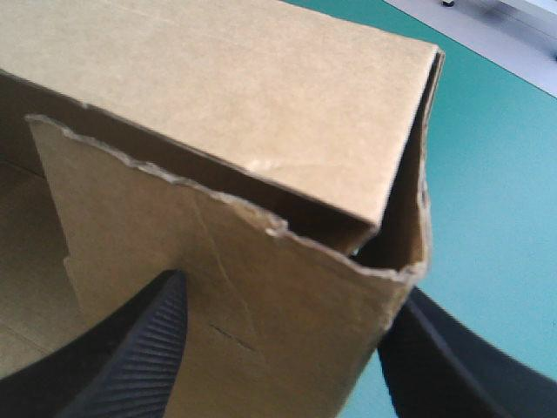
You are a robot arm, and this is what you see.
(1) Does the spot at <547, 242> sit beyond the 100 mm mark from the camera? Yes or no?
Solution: yes
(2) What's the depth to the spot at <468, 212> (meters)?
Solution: about 0.329 m
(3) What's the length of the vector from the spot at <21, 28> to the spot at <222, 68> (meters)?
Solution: about 0.058 m
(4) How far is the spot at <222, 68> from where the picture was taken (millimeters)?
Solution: about 120 mm
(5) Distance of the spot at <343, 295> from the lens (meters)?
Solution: about 0.092 m
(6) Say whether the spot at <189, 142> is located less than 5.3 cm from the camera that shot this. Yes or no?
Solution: no
